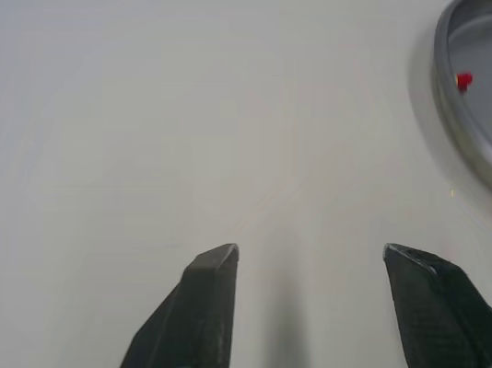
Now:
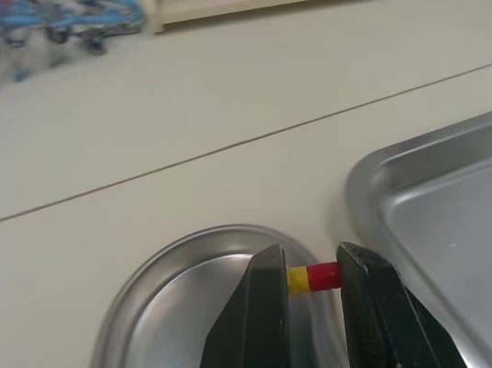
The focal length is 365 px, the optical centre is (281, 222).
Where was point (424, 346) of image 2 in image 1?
on the gripper
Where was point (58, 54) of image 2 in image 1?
out of view
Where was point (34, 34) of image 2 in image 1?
out of view
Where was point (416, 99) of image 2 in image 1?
out of view
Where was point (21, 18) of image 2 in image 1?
out of view
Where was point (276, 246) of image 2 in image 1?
on the gripper
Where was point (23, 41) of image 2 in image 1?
out of view
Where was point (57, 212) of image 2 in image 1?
out of view
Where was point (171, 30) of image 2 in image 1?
out of view
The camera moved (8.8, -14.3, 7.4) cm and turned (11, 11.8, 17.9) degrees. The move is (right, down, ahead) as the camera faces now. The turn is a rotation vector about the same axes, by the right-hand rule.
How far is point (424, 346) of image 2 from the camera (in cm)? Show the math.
Match in image 1: it moves with the camera, so can't triangulate
Depth ≈ 6.2 cm
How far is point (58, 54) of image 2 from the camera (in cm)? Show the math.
Match in image 1: out of view, so can't triangulate
Depth ≈ 37.8 cm
